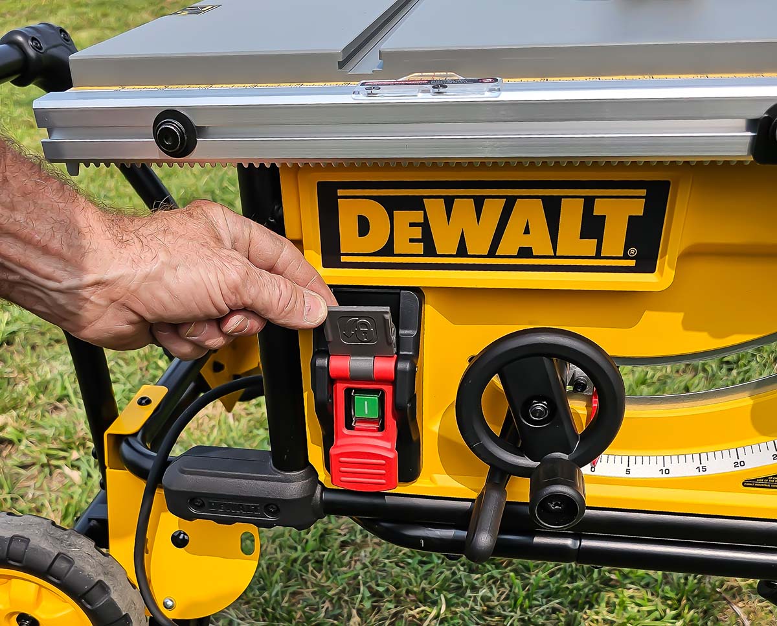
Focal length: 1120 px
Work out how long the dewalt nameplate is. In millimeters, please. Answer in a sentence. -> Along its longest axis, the dewalt nameplate measures 214 mm.
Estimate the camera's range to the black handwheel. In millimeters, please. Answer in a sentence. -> The depth of the black handwheel is 728 mm.
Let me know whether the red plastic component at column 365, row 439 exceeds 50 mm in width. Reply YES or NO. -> NO
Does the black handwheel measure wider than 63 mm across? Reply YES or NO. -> YES
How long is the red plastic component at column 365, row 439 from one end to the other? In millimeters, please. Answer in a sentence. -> The longest measurement of the red plastic component at column 365, row 439 is around 91 mm.
